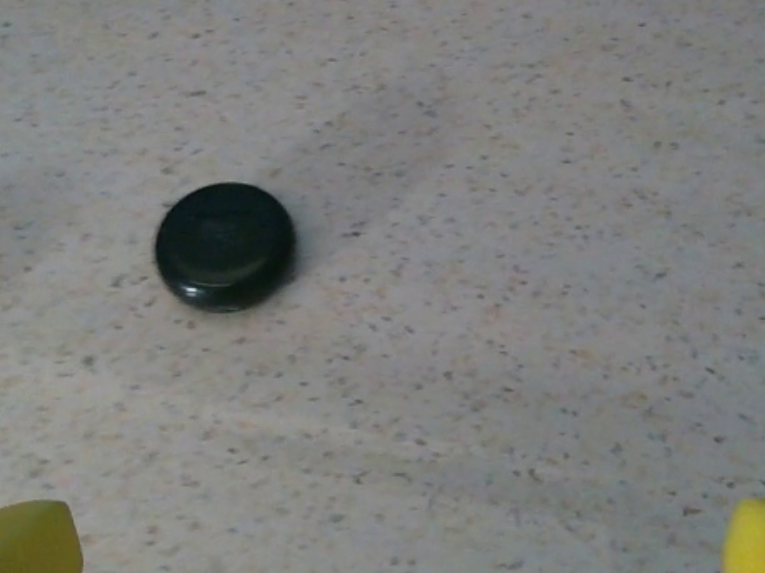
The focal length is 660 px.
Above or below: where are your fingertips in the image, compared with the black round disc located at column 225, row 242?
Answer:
below
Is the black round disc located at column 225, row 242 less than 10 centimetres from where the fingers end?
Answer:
no
